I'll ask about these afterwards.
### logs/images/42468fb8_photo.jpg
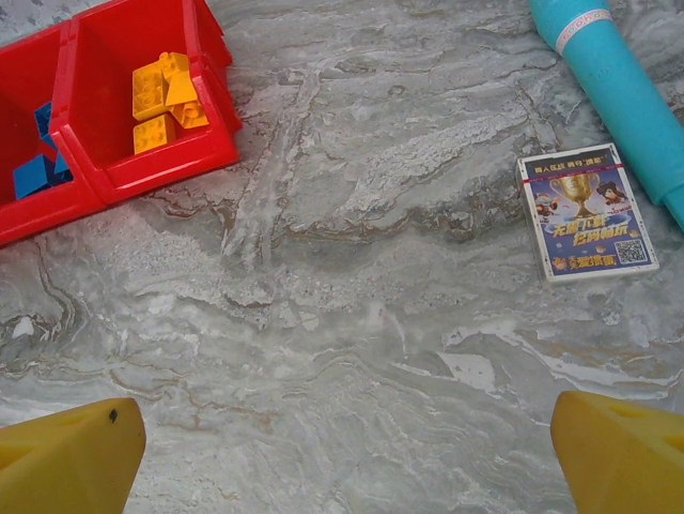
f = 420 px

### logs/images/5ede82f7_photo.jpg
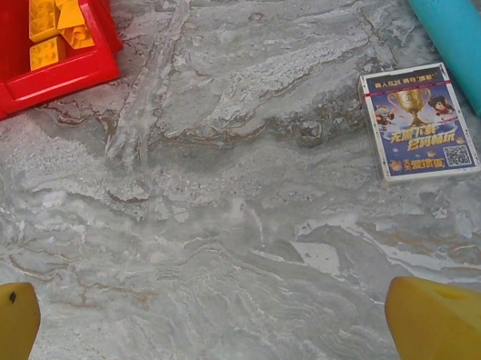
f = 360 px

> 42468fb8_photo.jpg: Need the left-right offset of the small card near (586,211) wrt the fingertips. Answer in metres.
Lining my fingers up with the small card near (586,211) takes a sideways move of 0.149 m to the right.
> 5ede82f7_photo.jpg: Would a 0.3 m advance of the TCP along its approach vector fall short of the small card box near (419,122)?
no
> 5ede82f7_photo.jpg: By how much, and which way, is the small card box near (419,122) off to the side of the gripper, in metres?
Measured sideways from the fingers, the position of the small card box near (419,122) is 0.151 m to the right.
